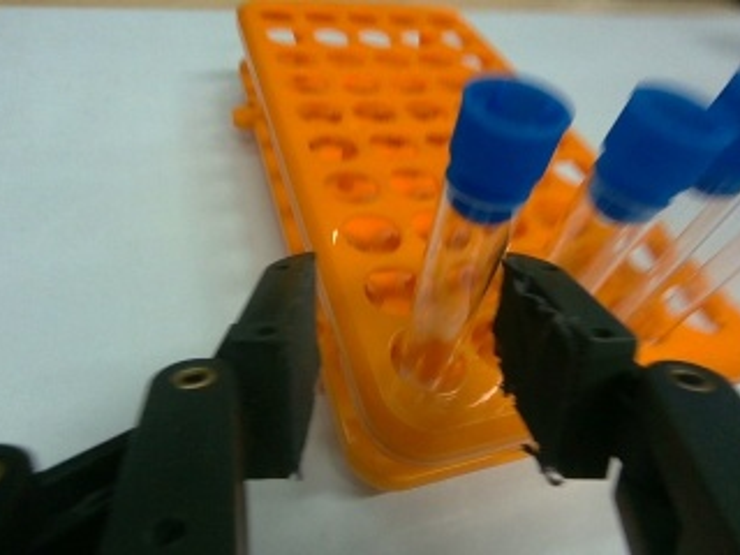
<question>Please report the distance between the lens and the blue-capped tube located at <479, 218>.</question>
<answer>Its depth is about 3 in.</answer>
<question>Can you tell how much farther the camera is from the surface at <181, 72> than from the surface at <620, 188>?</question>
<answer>Estimated 8 in.</answer>
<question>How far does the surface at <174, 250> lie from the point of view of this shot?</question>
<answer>It's 8 in away.</answer>
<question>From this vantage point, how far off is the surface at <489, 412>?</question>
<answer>5 in.</answer>
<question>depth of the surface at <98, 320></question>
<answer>Its depth is about 7 in.</answer>
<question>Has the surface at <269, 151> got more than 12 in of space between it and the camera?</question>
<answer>No</answer>
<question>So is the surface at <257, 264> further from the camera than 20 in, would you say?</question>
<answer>No</answer>
